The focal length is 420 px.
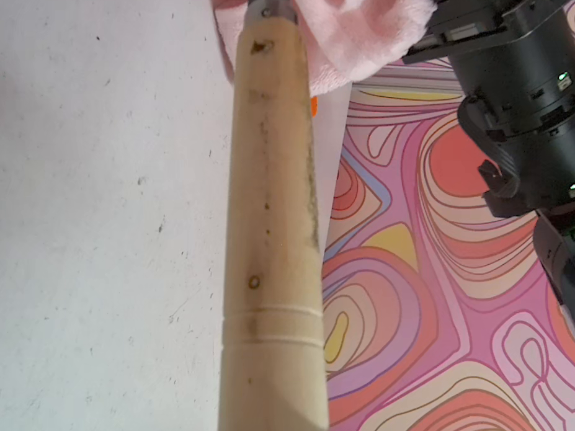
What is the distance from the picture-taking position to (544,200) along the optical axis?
259 millimetres

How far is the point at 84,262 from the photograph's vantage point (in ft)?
0.525

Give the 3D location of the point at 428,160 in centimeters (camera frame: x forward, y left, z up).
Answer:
(86.2, -28.2, 10.2)

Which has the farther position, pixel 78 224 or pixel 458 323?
pixel 458 323

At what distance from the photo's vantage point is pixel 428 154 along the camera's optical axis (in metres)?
0.865

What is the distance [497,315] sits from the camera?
759 millimetres

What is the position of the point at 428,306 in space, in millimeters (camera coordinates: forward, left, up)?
(785, -259, -158)

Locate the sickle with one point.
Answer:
(273, 248)

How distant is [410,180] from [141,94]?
0.745 m

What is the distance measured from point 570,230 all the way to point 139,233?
0.240m

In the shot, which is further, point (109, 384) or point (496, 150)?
point (496, 150)

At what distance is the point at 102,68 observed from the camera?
0.512 ft

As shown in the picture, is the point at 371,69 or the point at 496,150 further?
the point at 496,150

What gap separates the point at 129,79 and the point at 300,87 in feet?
0.354

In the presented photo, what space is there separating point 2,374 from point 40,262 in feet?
0.116

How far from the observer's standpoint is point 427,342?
76.8cm

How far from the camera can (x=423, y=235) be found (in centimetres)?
82.1

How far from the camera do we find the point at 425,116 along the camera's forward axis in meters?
0.889
